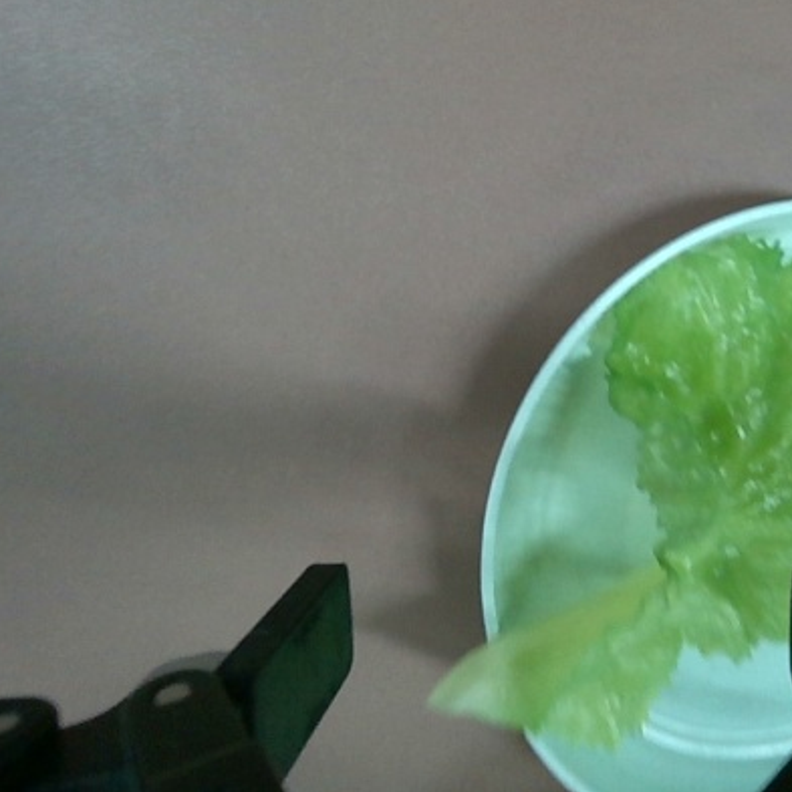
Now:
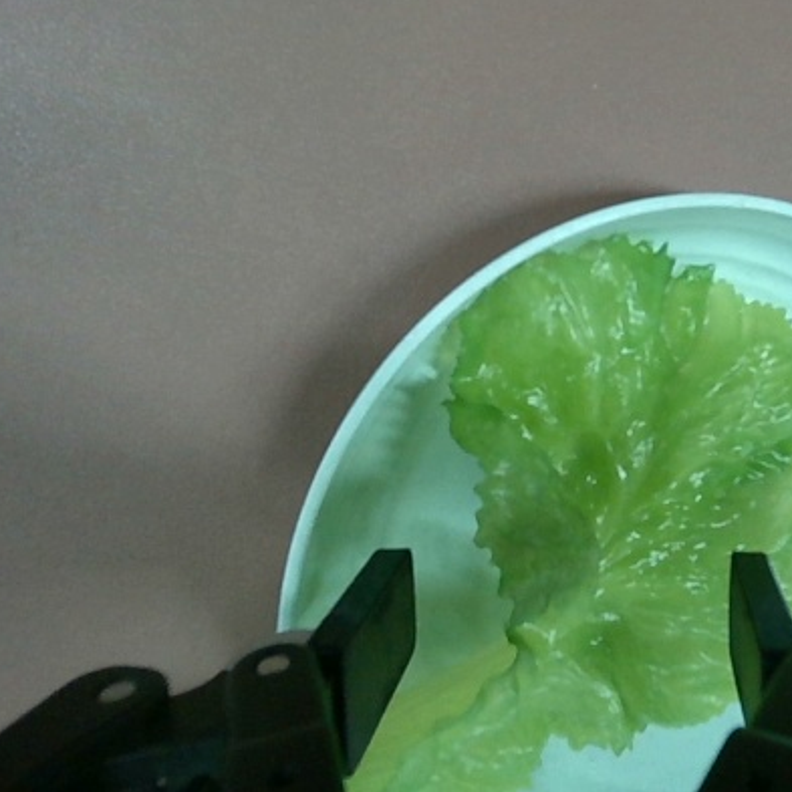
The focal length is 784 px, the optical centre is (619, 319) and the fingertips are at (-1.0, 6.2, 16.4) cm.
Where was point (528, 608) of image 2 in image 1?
[676, 538]
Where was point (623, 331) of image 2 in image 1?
[744, 315]
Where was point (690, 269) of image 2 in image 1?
out of view
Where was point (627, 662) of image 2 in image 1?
[745, 587]
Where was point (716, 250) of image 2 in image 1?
out of view
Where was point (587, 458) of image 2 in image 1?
[711, 419]
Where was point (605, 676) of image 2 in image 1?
[728, 598]
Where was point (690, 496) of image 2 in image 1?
out of view
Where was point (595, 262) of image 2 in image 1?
[721, 258]
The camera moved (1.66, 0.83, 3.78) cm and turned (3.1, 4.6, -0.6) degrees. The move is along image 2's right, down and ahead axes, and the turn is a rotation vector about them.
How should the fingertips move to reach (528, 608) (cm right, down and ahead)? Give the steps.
Same point in image 1: (676, 538)
Lens distortion: small
Corrected for the turn = (676, 538) rotated by (-3.1, -4.6, 0.6) degrees = (611, 584)
Disparity in x = 611 − 528 = 83 px
Pixels from centre = 611 − 619 = -8 px
Depth = (focal length × move right − pixels from centre × move ahead) / disparity = (784 × 1.66 − (-8) × 3.78) / 83 = (1301.44 − (-30.24)) / 83 = 1331.68 / 83 = 16.0 cm
Right of the camera = (x − centre x) × depth / focal length = (528 − 619) × 16.0 / 784 = -1.9 cm
Down from the camera = (y − centre y) × depth / focal length = (608 − 319) × 16.0 / 784 = 5.9 cm
From the fingertips = (right, down, depth) − fingertips = (-1.9, 5.9, 16.0) − (-1.0, 6.2, 16.4) = (-0.9, -0.3, -0.4) cm
Would the fingertips close on that exact spot? yes
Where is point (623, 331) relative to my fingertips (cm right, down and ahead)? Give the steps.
Same point in image 1: (744, 315)
Lens distortion: small
Corrected for the turn = (744, 315) rotated by (-3.1, -4.6, 0.6) degrees = (680, 358)
Disparity in x = 680 − 623 = 57 px
Pixels from centre = 680 − 619 = 61 px
Depth = (focal length × move right − pixels from centre × move ahead) / disparity = (784 × 1.66 − 61 × 3.78) / 57 = (1301.44 − 230.58) / 57 = 1070.86 / 57 = 18.8 cm
Right of the camera = (x − centre x) × depth / focal length = (623 − 619) × 18.8 / 784 = 0.1 cm
Down from the camera = (y − centre y) × depth / focal length = (331 − 319) × 18.8 / 784 = 0.3 cm
From the fingertips = (right, down, depth) − fingertips = (0.1, 0.3, 18.8) − (-1.0, 6.2, 16.4) = (1.1, -5.9, 2.4) cm
Would the fingertips close on that exact spot? no
